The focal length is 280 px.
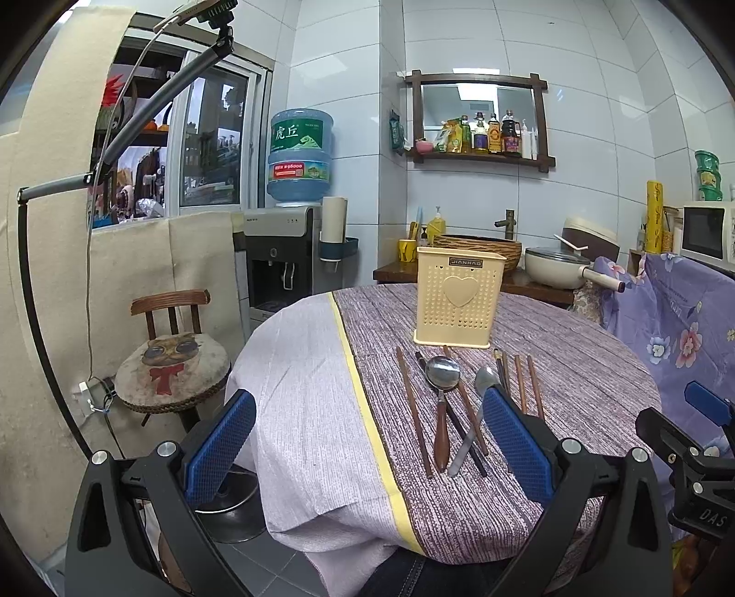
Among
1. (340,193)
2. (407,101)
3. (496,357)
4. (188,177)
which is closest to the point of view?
(496,357)

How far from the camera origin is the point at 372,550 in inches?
8.07

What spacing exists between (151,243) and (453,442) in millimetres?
950

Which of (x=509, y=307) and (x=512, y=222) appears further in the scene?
(x=512, y=222)

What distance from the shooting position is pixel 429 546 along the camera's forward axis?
0.14m

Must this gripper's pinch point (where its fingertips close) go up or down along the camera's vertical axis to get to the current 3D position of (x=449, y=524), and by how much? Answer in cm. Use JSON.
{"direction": "down", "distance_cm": 12.4}

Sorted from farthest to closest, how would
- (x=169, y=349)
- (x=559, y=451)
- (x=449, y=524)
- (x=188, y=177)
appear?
(x=188, y=177) > (x=169, y=349) > (x=449, y=524) > (x=559, y=451)

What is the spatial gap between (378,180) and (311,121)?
0.37 meters

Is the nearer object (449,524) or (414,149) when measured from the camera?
(449,524)

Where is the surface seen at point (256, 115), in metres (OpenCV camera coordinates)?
(-0.503, -0.867, 0.972)

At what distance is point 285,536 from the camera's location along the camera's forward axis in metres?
0.22

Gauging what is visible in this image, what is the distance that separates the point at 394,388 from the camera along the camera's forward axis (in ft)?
1.11

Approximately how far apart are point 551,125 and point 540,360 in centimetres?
134.4

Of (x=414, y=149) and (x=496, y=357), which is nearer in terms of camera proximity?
(x=496, y=357)

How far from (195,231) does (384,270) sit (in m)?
0.74

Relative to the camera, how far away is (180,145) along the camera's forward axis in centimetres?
69.9

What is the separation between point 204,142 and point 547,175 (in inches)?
61.86

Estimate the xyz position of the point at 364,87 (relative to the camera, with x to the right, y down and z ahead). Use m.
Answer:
(-0.016, -0.948, 0.941)

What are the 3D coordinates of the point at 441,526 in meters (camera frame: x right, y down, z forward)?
(0.053, 0.159, 0.156)

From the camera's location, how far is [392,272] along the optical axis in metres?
1.09

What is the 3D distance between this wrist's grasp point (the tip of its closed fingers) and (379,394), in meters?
0.21

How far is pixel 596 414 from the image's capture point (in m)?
0.25

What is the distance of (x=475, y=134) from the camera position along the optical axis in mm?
1098

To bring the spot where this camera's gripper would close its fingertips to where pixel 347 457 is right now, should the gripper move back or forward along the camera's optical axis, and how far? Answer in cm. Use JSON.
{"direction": "forward", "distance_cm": 9.7}

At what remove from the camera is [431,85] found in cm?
115.3

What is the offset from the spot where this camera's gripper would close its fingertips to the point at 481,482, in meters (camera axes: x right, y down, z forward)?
(0.096, 0.113, 0.062)

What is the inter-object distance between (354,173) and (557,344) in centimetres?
98.7
